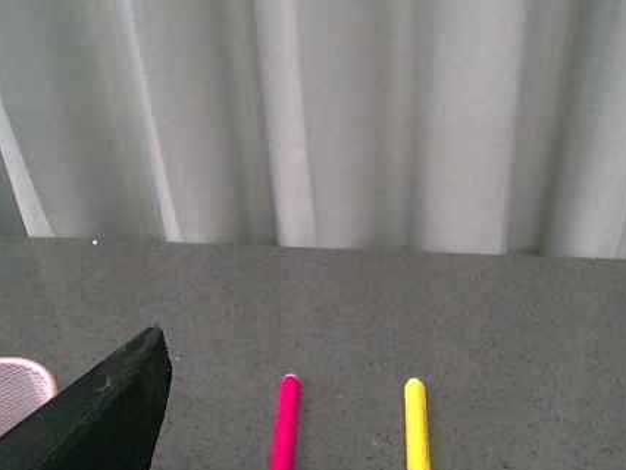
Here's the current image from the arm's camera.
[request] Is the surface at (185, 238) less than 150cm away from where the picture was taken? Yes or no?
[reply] Yes.
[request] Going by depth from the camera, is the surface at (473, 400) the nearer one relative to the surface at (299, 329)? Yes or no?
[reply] Yes.
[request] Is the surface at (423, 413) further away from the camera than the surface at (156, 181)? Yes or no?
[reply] No.
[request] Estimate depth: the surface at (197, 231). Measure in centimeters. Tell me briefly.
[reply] The camera is separated from the surface at (197, 231) by 68.1cm.
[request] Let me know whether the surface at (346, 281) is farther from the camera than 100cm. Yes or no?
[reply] No.
